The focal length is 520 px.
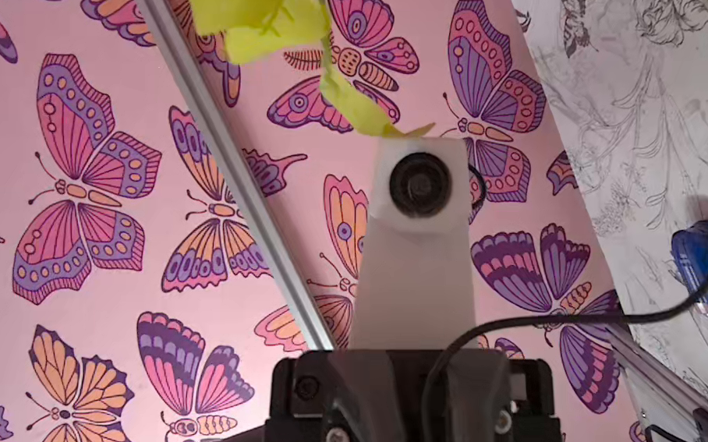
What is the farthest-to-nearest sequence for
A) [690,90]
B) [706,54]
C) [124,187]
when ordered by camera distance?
[124,187] > [690,90] > [706,54]

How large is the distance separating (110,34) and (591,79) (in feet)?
1.88

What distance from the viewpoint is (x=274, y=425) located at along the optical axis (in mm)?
184

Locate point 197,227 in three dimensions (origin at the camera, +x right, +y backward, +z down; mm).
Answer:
(-201, -740, 8)

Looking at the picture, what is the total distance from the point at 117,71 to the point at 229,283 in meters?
0.28

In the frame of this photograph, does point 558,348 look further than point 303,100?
Yes

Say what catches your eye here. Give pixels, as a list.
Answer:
- black cable (571, 320)

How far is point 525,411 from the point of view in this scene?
187mm

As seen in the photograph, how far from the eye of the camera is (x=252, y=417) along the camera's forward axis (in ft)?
2.60

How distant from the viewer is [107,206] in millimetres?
738

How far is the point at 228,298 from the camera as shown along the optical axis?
758 mm

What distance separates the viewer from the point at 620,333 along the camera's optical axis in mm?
714

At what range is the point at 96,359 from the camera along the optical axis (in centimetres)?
77.9

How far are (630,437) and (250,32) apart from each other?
2.872ft

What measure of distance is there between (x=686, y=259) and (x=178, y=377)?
2.187 ft

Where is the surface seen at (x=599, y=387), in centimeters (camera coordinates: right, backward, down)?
(38.5, -77.4, 24.2)

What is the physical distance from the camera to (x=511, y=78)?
69.6 centimetres

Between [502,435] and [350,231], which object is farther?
[350,231]
